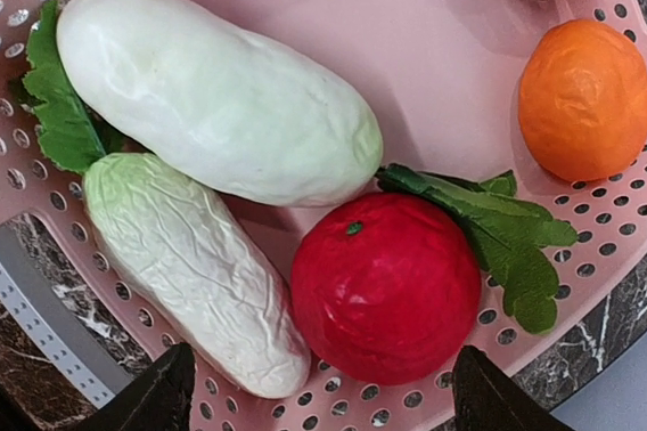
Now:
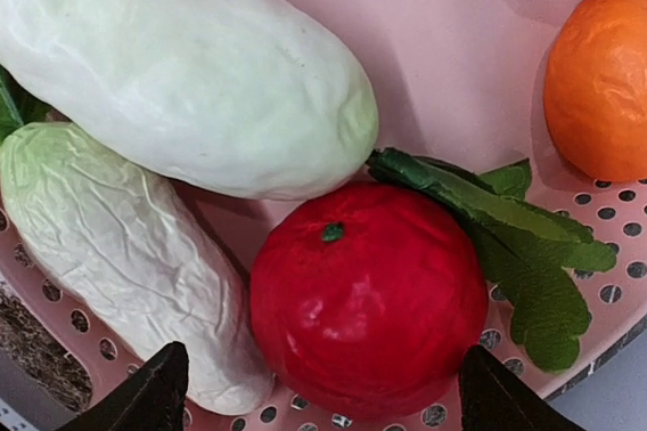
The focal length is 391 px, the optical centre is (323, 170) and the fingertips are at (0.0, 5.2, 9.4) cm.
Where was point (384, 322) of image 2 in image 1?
[398, 286]
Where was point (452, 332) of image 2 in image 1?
[451, 295]
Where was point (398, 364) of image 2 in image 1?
[411, 322]
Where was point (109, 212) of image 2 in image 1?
[182, 219]
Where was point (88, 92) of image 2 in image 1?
[172, 128]
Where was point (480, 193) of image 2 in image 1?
[464, 191]
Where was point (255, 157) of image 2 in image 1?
[296, 171]
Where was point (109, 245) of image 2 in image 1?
[182, 244]
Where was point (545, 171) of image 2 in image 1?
[529, 181]
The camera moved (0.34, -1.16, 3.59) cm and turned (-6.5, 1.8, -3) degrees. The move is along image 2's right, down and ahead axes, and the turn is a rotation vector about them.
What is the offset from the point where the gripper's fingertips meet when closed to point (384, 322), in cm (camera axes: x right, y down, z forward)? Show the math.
Same point in image 1: (398, 286)
Lens distortion: small
Corrected for the turn = (398, 286) rotated by (6.5, -1.8, 3) degrees = (379, 242)
Shift in y = 242 − 322 = -80 px
Pixels from centre = 242 − 170 = 72 px
Depth = (focal length × move down − pixels from centre × move ahead) / shift = (391 × (-1.16) − 72 × 3.59) / (-80) = (-453.56 − 258.48) / (-80) = -712.04 / (-80) = 8.9 cm
Right of the camera ≈ 1.5 cm
Down from the camera ≈ 3.7 cm
Offset = (right, down, depth) − fingertips = (1.5, 3.7, 8.9) − (0.0, 5.2, 9.4) = (1.5, -1.5, -0.5) cm
Between the fingers? maybe
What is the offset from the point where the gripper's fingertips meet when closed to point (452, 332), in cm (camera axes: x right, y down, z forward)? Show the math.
Same point in image 1: (451, 295)
Lens distortion: significant, but it mostly cancels in the depth
Corrected for the turn = (451, 295) rotated by (6.5, -1.8, 3) degrees = (429, 253)
Shift in y = 253 − 332 = -79 px
Pixels from centre = 253 − 170 = 83 px
Depth = (focal length × move down − pixels from centre × move ahead) / shift = (391 × (-1.16) − 83 × 3.59) / (-79) = (-453.56 − 297.97) / (-79) = -751.53 / (-79) = 9.5 cm
Right of the camera ≈ 3.5 cm
Down from the camera ≈ 4.3 cm
Offset = (right, down, depth) − fingertips = (3.5, 4.3, 9.5) − (0.0, 5.2, 9.4) = (3.5, -0.9, 0.1) cm
Between the fingers? maybe
